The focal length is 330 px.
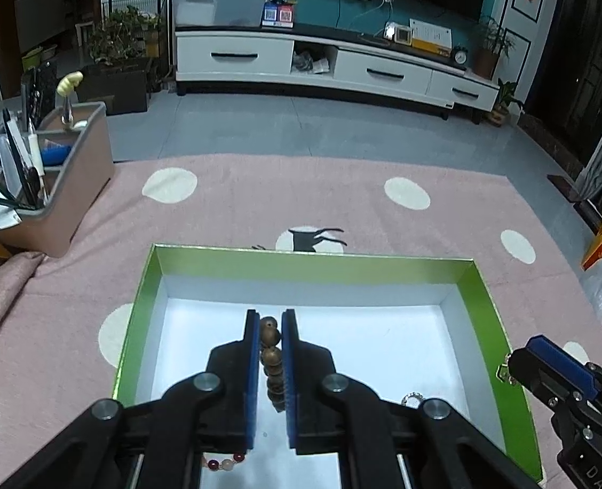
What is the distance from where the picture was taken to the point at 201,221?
1.140 ft

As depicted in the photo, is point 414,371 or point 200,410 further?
point 414,371

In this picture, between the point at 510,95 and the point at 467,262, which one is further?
the point at 510,95

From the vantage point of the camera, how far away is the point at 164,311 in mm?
258

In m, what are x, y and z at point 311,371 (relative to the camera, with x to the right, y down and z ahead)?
(0.003, 0.033, 0.082)

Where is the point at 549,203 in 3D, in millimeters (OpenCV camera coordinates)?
(1437, -218, 1475)

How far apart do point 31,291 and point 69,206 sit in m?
0.101

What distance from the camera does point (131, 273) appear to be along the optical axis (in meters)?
0.285

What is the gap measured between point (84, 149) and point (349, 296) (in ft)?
1.037

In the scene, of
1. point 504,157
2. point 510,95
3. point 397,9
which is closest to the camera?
point 397,9

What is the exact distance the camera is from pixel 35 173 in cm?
23.9

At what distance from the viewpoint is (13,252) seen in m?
0.257

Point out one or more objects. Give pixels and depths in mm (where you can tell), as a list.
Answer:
- pink dotted cloth (429,207): 437 mm
- brown bead bracelet (271,359)
- green box (183,253): 230 mm
- grey organizer (66,185): 269 mm

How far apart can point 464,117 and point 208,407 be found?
251.7cm

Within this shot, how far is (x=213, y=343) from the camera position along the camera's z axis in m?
0.253

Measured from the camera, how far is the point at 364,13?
5.228 ft

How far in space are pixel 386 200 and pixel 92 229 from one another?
366 mm

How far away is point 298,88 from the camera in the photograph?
1666mm
